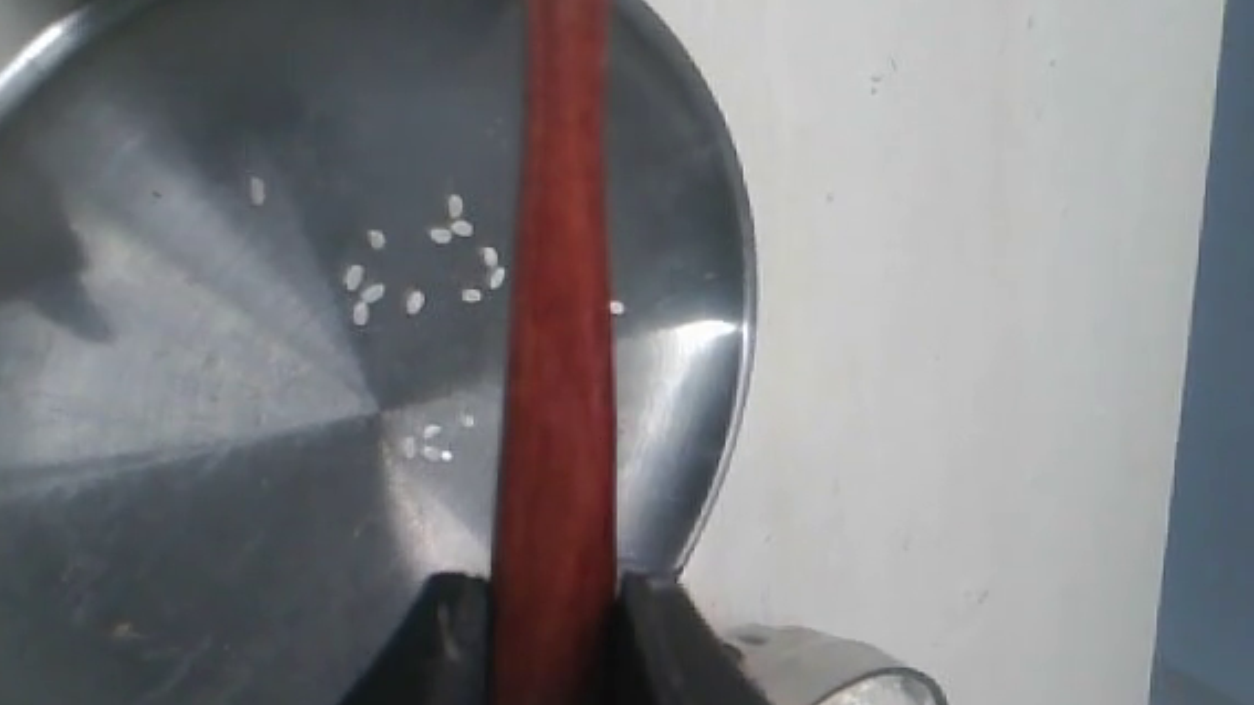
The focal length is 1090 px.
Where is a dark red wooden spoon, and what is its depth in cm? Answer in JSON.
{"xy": [556, 538], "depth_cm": 10.5}
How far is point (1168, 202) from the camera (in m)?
0.47
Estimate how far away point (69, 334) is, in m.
0.18
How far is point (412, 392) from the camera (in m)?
0.24
